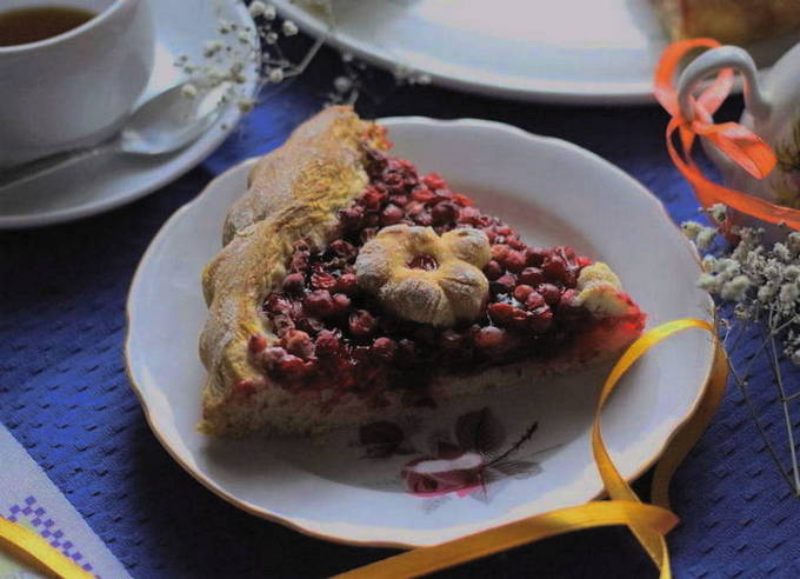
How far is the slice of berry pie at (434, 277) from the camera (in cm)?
41.1
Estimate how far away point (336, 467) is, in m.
0.408
